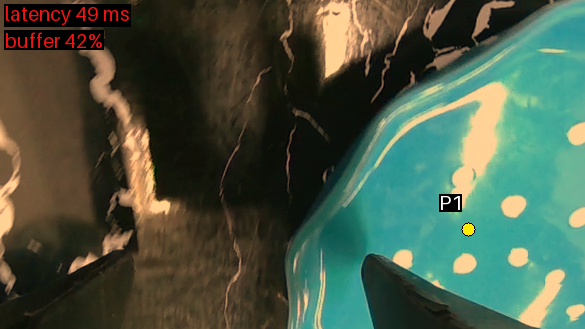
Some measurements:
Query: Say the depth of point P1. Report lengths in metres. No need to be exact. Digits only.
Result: 0.16
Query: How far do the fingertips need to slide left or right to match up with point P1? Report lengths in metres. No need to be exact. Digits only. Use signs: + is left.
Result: -0.08
